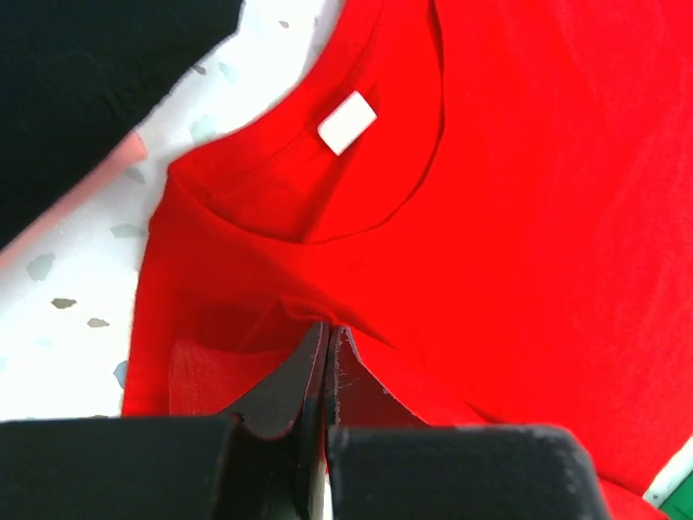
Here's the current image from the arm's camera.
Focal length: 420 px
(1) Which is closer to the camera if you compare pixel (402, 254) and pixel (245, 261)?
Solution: pixel (245, 261)
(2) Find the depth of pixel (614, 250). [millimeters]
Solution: 321
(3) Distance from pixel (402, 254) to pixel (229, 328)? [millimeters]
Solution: 103
